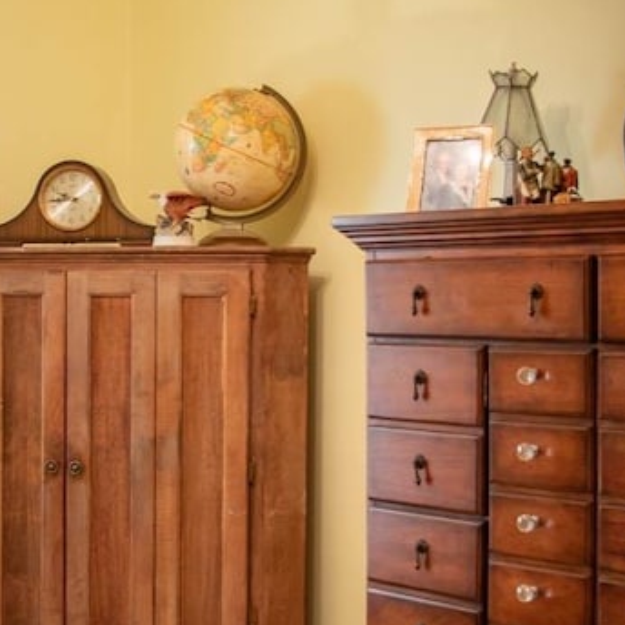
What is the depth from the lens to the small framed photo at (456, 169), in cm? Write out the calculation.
Edges: (411, 170), (491, 170)
Actual size parallel to the image plane ~ 17.3 cm
Apparent size = 491 - 411 = 80 px
Focal length ~ 1610 px
Depth = focal length * actual size / apparent size = 1610 * 17.3 / 80 = 348.2 cm
